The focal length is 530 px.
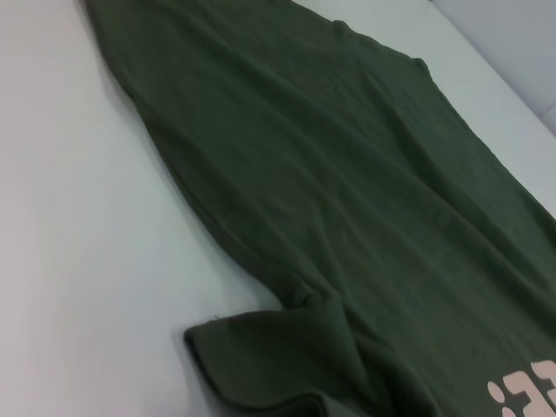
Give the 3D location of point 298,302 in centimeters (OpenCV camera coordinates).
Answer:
(1.3, 4.6, 26.8)

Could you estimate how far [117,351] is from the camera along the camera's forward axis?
204mm

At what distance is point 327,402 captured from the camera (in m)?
0.232

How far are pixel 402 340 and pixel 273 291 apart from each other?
0.278ft

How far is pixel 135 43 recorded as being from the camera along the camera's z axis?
1.202 feet

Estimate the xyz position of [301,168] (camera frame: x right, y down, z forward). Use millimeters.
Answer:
(20, -31, 372)

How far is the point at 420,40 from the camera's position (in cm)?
89.5

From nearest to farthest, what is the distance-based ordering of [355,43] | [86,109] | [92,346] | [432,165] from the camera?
1. [92,346]
2. [86,109]
3. [432,165]
4. [355,43]

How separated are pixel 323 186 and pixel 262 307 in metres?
0.137

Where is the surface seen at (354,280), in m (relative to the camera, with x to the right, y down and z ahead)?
(0.049, 0.041, 0.318)

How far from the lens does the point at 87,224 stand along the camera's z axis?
0.237 m

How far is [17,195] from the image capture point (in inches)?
8.98

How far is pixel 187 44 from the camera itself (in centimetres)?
40.8

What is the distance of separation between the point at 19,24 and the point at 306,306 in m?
0.231

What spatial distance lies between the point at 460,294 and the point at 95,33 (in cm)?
30.5

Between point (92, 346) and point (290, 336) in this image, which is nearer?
point (92, 346)

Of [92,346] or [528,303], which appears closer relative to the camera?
[92,346]

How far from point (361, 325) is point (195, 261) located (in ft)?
0.312

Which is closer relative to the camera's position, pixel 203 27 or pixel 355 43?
pixel 203 27

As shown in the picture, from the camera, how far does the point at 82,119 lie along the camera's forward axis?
0.284 m

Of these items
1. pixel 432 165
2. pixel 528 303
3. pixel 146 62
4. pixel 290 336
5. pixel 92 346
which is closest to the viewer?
pixel 92 346

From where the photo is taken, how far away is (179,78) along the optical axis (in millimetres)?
368

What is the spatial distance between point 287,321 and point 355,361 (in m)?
0.040
